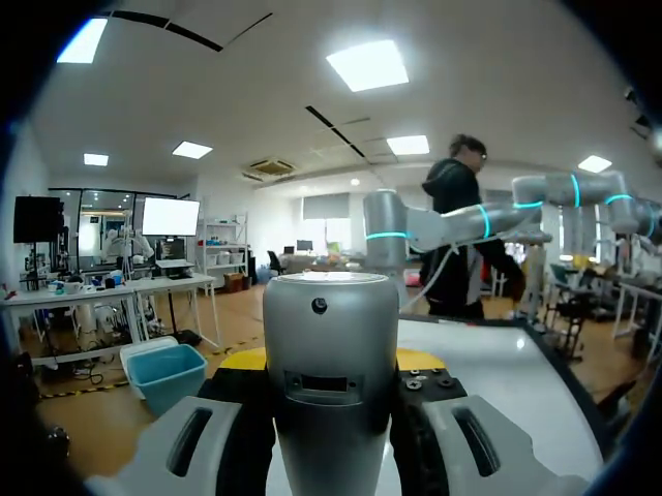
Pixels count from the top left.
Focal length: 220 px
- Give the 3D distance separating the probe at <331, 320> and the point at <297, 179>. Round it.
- 509 centimeters
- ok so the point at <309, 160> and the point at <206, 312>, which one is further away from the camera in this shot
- the point at <309, 160>
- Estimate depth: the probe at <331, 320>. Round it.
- 7 centimeters
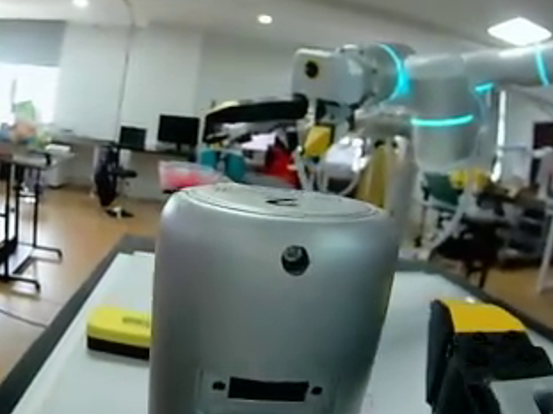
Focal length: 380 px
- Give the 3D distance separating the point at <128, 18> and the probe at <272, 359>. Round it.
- 512 centimeters
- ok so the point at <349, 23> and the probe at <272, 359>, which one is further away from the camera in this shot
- the point at <349, 23>
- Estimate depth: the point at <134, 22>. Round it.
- 420 centimeters
